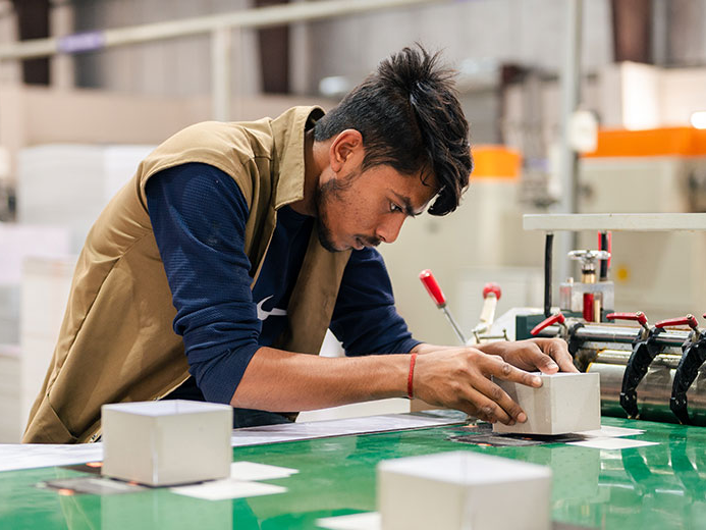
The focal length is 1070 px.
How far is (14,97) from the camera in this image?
8.13m

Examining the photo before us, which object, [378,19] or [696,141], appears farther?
[378,19]

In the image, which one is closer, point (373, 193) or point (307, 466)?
point (307, 466)

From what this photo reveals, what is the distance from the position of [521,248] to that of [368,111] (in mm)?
4554

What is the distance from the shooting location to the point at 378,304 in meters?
2.22

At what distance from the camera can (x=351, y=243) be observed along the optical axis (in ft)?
6.40

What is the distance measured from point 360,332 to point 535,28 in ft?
25.3

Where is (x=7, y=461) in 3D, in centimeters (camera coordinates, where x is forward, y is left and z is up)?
(148, 48, -27)

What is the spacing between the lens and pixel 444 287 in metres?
6.14

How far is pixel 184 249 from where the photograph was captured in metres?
1.67

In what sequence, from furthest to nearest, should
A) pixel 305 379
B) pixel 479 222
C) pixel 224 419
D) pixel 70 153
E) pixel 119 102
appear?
pixel 119 102 > pixel 479 222 > pixel 70 153 > pixel 305 379 > pixel 224 419

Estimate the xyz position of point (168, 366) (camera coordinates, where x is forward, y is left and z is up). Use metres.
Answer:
(1.87, 0.32, -0.18)

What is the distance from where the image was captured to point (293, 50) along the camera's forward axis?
439 inches

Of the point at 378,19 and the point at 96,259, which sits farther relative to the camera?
the point at 378,19

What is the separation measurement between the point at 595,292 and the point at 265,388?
2.45ft

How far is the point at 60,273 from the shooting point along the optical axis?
4098mm

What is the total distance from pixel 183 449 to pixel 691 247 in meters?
3.90

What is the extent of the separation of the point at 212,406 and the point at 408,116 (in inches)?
26.7

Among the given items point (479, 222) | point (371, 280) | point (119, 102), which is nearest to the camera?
point (371, 280)

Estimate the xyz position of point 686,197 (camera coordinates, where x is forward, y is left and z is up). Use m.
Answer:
(5.11, -1.56, 0.32)

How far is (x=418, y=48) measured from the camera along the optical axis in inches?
75.8

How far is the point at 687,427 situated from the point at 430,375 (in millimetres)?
507

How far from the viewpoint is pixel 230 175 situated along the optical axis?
5.67ft
